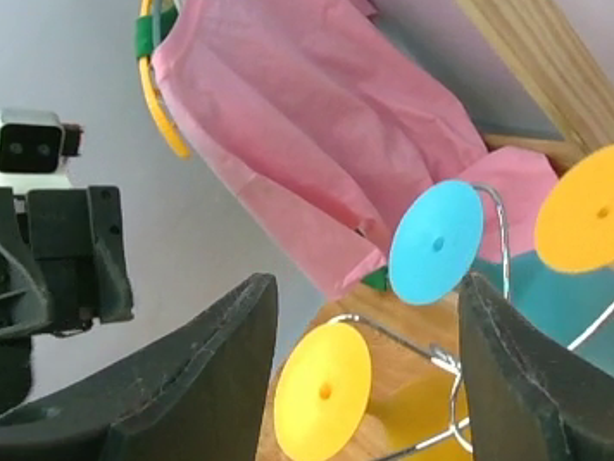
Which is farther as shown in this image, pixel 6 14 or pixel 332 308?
pixel 332 308

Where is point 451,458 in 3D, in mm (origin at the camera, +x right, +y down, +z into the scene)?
(89, 140, 409)

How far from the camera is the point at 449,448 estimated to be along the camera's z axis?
40.5 centimetres

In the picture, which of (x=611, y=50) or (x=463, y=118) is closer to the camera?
(x=611, y=50)

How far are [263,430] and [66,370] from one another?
27.8cm

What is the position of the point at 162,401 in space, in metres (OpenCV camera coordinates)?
(-0.017, 0.020, 0.084)

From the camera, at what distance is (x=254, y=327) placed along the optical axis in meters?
0.13

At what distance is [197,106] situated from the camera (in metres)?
0.66

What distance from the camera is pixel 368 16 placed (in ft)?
2.92

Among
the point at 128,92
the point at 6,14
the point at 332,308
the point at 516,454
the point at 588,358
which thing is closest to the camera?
the point at 516,454

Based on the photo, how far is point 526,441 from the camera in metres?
0.08

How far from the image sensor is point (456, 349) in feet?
2.56

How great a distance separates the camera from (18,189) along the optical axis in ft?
1.64

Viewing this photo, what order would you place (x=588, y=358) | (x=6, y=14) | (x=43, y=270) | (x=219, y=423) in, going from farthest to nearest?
(x=6, y=14)
(x=43, y=270)
(x=588, y=358)
(x=219, y=423)

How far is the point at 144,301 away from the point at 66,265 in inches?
19.90

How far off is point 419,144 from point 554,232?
571 millimetres

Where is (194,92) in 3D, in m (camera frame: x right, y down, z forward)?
(-0.107, -0.133, 0.660)

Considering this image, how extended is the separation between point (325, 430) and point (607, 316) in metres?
0.15

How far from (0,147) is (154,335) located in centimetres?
54.7

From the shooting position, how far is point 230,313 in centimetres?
12.1

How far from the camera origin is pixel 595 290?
0.34 metres

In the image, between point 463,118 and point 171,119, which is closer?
point 171,119

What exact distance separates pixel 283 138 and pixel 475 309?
0.60 m
